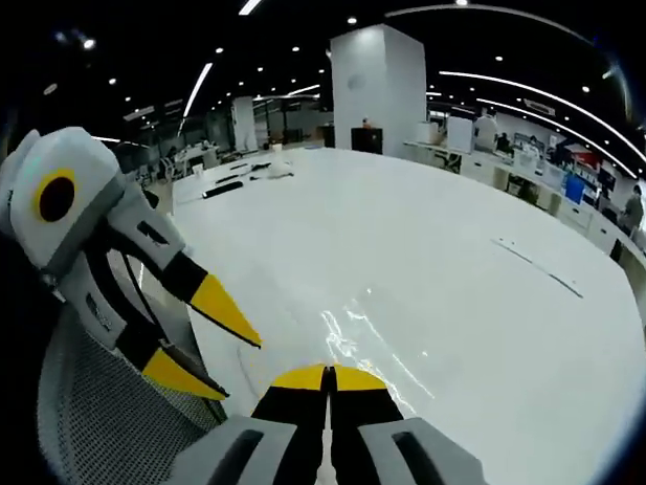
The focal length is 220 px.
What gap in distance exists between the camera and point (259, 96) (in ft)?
15.633

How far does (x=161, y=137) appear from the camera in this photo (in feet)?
13.852

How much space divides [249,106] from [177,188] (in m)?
5.161

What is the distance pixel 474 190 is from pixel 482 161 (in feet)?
4.407

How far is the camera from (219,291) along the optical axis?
0.107 meters

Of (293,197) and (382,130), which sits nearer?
(293,197)

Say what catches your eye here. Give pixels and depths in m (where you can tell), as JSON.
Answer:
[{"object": "clear bag", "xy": [370, 340]}, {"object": "white worktop", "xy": [441, 252], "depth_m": 0.371}]

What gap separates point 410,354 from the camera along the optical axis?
20.9 centimetres

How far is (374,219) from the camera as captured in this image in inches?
19.56

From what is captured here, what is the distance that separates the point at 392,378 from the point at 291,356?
111 millimetres

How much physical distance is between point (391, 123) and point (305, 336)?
2568 millimetres

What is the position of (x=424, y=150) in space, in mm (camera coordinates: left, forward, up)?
(-1243, 2364, 1159)

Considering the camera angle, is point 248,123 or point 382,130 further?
point 248,123

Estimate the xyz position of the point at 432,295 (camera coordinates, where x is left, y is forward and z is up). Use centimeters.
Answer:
(-15.8, 28.3, -7.5)

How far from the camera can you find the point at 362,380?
0.266 ft

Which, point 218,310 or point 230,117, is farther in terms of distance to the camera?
point 230,117

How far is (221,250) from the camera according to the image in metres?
0.410

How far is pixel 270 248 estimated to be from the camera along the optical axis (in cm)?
40.8
